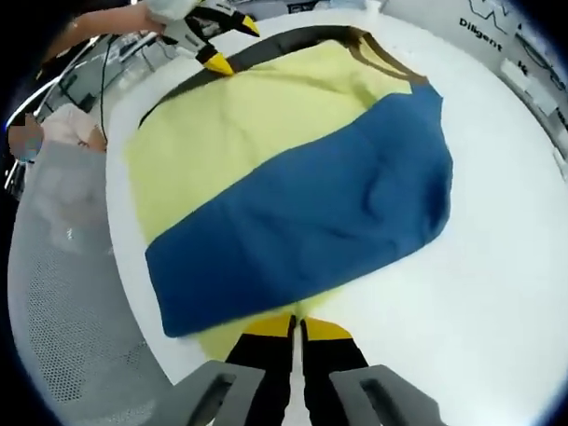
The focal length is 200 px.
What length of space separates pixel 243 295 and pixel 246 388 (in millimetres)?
85

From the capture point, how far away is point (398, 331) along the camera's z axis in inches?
4.04

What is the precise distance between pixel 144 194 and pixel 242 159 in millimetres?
122

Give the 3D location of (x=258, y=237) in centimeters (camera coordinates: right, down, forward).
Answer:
(-1.8, 1.7, 14.0)

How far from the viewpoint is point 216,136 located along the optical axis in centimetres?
19.2

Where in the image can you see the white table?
(506, 272)

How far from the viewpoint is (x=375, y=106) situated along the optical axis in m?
0.16

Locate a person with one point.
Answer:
(63, 129)

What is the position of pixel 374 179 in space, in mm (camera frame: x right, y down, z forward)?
(69, -27, 139)

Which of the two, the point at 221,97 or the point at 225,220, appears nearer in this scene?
the point at 225,220

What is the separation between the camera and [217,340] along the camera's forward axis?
117 millimetres

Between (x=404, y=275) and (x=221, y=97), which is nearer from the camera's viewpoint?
(x=404, y=275)

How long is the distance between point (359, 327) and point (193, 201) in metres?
0.17

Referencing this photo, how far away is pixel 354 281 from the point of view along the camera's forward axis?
12.2 cm

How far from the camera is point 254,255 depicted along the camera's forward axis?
0.14m

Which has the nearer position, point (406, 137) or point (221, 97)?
point (406, 137)

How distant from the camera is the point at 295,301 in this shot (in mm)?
121

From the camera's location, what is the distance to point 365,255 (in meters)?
0.12

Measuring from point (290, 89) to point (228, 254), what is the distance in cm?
20.2

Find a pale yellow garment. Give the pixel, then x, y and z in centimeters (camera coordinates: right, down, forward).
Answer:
(255, 131), at (-3.0, -8.2, 18.5)
